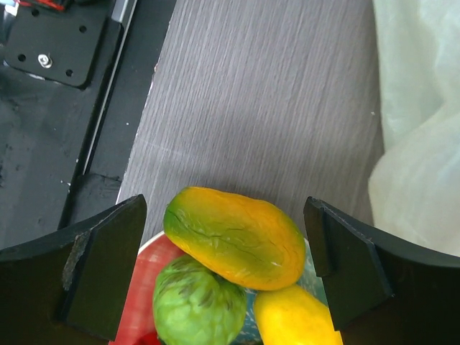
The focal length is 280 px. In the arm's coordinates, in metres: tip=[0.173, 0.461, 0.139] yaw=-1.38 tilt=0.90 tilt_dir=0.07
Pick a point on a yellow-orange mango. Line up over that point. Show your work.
Yellow-orange mango: at (233, 236)
Going straight down, the gripper lands at: (218, 199)
Error right in the image ~ 0.009 m
Error up in the image ~ -0.023 m
Image right, in the arm's axes = (cos(yaw), sin(yaw)) = (cos(-1.38), sin(-1.38)) = (0.190, -0.982)
Image up, in the arm's axes = (-sin(yaw), cos(yaw)) = (0.982, 0.190)
Move = error right * image right + error up * image up = 0.009 * (0.190, -0.982) + (-0.023) * (0.982, 0.190) = (-0.021, -0.013) m
Target = tip + move = (0.173, 0.461) + (-0.021, -0.013) = (0.152, 0.448) m
Length of the move = sqrt((-0.021)**2 + (-0.013)**2) = 0.025 m
Lined up already (within 0.02 m)? 0.025 >= 0.02, so no
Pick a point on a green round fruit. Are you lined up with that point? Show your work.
Green round fruit: at (198, 305)
Going straight down, the gripper lands at: (218, 199)
Error right in the image ~ -0.014 m
Error up in the image ~ -0.072 m
Image right, in the arm's axes = (cos(yaw), sin(yaw)) = (cos(-1.38), sin(-1.38)) = (0.190, -0.982)
Image up, in the arm's axes = (-sin(yaw), cos(yaw)) = (0.982, 0.190)
Move = error right * image right + error up * image up = -0.014 * (0.190, -0.982) + (-0.072) * (0.982, 0.190) = (-0.073, 0.000) m
Target = tip + move = (0.173, 0.461) + (-0.073, 0.000) = (0.100, 0.461) m
Length of the move = sqrt((-0.073)**2 + 0.000**2) = 0.073 m
Lined up (within 0.02 m)? 0.073 >= 0.02, so no
